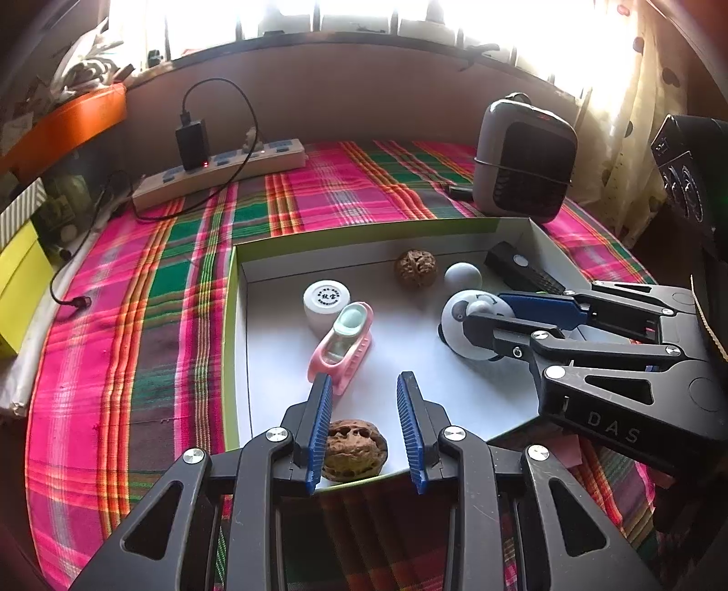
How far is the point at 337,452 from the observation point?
96 millimetres

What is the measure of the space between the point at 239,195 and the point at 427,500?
0.338 m

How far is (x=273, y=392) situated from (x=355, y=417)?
0.148ft

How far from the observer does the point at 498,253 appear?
0.634 ft

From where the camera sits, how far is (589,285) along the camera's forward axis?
6.26 inches

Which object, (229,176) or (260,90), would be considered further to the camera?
(260,90)

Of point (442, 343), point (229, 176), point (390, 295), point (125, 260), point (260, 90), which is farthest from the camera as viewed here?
point (260, 90)

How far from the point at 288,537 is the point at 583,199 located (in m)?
0.894

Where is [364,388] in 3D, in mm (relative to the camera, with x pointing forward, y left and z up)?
(144, 0, -42)

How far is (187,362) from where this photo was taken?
147 millimetres

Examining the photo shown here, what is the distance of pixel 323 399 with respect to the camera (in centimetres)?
10.1

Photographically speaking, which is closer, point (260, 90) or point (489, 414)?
point (489, 414)

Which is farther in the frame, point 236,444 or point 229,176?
point 229,176

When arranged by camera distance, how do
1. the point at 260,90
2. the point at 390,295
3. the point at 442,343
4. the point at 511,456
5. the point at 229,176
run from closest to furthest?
the point at 511,456, the point at 442,343, the point at 390,295, the point at 229,176, the point at 260,90

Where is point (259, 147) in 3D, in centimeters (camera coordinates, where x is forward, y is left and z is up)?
(32.9, 14.8, 22.9)

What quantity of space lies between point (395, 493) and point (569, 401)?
0.087 meters

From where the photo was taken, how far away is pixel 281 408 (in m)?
0.133

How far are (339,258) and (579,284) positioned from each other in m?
0.186

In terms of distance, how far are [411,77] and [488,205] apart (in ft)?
1.137

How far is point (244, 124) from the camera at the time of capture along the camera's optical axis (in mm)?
383

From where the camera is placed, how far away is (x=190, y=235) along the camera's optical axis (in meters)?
0.234

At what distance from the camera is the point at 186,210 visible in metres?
0.271

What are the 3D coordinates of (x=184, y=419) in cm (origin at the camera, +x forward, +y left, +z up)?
(12.4, 9.9, -6.1)
